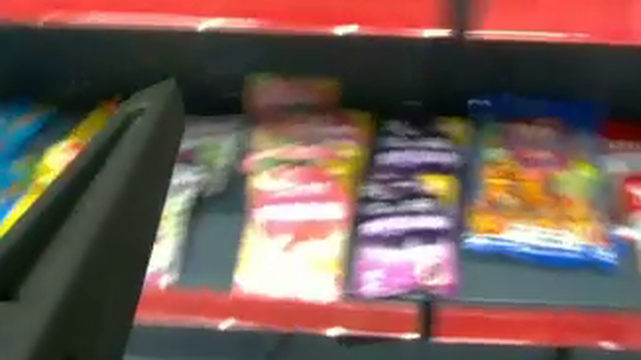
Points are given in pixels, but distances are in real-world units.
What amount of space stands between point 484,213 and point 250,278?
10.51 inches

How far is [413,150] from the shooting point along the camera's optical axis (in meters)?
0.791

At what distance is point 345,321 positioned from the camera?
2.295 feet

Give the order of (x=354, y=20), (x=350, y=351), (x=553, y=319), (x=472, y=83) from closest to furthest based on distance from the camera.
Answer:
(x=354, y=20)
(x=553, y=319)
(x=472, y=83)
(x=350, y=351)

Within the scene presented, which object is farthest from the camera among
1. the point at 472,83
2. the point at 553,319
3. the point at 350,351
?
the point at 350,351

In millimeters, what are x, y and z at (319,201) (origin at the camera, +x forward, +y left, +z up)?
(735, -2, -24)

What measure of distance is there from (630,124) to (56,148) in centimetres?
73.6

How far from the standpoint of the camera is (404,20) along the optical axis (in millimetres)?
383

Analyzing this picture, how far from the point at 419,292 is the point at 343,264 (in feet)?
0.295

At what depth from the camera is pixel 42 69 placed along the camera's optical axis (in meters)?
0.923

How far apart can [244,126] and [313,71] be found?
0.115 metres

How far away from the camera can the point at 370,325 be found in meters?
0.697

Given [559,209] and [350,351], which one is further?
[350,351]

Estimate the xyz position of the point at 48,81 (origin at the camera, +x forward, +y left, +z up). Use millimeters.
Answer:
(936, 377, 139)

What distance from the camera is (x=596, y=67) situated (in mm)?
779

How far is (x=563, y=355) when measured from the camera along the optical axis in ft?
3.416

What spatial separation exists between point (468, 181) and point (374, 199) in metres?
0.114

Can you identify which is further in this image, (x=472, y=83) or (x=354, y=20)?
(x=472, y=83)

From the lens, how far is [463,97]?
0.835 metres

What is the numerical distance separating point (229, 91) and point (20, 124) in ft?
0.898

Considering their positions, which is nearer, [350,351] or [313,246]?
[313,246]

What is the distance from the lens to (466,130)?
79.6 centimetres

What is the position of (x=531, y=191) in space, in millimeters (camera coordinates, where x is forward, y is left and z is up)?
(719, -245, -14)
